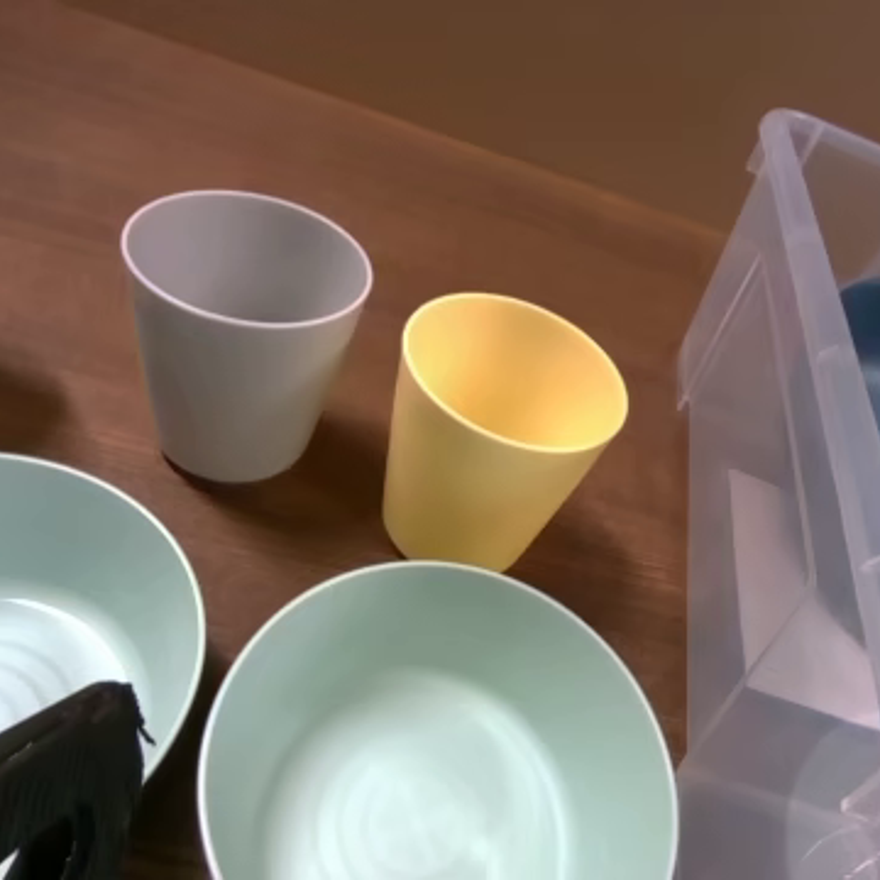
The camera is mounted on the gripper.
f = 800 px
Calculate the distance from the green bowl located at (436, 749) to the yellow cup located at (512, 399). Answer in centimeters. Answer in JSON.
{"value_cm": 12.7}
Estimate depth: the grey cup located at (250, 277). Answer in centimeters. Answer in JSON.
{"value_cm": 29.5}
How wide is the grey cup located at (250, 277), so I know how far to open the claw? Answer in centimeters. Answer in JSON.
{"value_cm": 6.4}
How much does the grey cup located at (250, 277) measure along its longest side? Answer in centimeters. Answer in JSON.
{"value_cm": 10.2}
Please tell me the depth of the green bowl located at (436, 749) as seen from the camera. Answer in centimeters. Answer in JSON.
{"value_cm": 24.3}
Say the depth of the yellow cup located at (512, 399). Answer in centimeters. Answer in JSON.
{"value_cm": 30.2}
